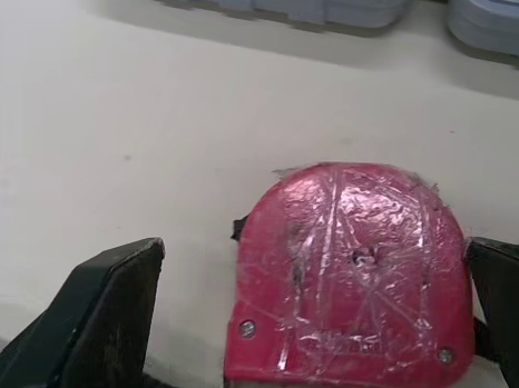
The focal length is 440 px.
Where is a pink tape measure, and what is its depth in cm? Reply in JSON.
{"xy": [348, 274], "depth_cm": 9.9}
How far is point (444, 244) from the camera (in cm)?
10.0
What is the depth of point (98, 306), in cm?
6.6
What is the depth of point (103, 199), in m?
0.13
